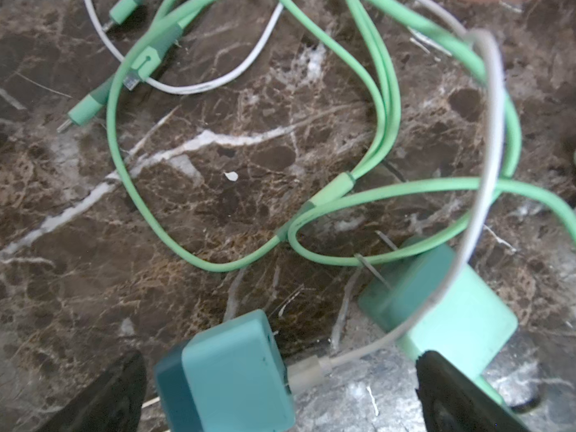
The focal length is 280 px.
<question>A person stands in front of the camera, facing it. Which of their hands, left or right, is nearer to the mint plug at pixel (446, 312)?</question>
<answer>Left.</answer>
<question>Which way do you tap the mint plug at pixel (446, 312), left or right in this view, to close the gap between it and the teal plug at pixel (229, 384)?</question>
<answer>Left.</answer>
